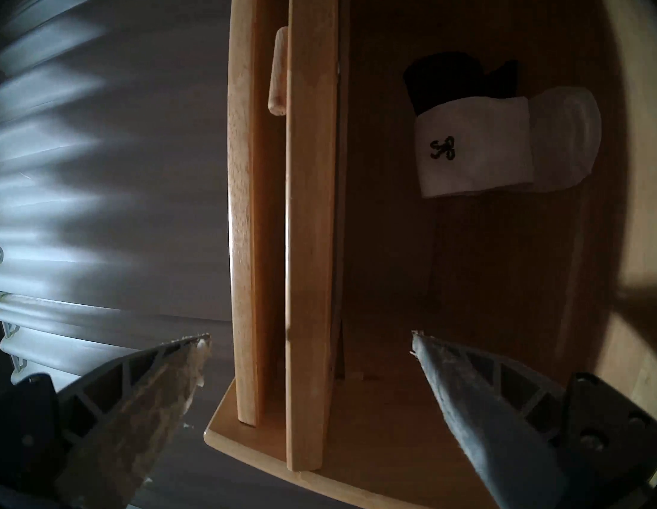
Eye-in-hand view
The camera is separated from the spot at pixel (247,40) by 12.7 cm.
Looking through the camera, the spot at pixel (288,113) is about 10.5 cm away.
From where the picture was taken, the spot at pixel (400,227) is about 41.1 cm away.
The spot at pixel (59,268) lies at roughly 105.1 cm from the camera.
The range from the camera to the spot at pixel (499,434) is 6.1 cm.
